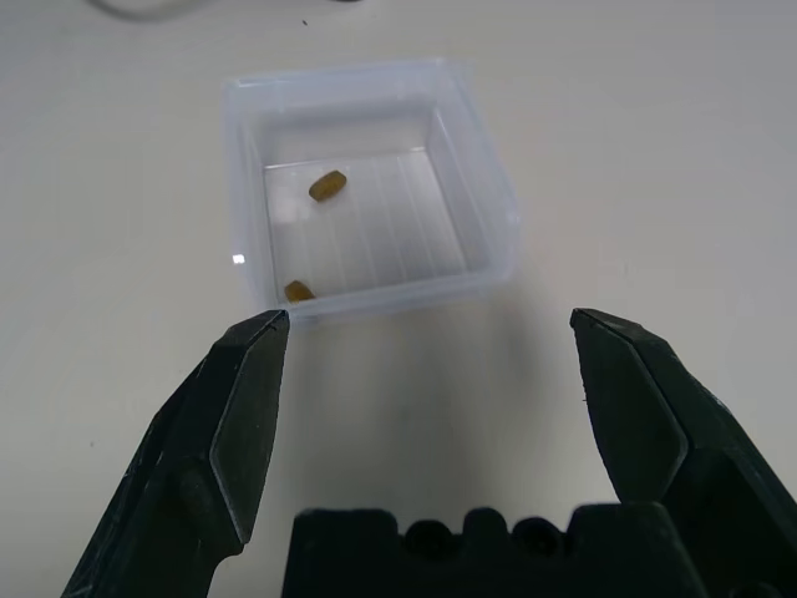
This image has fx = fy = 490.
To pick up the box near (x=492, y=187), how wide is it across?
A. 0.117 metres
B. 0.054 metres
A. 0.117 metres
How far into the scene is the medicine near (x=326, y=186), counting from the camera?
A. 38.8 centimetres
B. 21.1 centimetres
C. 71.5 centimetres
B. 21.1 centimetres
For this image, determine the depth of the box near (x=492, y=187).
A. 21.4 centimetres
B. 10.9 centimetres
A. 21.4 centimetres
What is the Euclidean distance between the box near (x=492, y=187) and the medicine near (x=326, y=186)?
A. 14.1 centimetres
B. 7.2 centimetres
B. 7.2 centimetres
